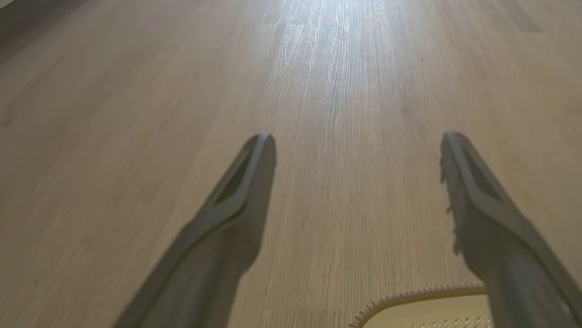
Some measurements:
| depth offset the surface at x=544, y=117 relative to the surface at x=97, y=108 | -15.3 centimetres |
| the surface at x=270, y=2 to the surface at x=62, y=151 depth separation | 48.2 centimetres |
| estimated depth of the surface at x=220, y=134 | 90.6 centimetres |
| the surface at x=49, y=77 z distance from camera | 111.9 centimetres |
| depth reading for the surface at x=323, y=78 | 102.8 centimetres |
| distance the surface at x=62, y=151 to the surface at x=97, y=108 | 13.6 centimetres |
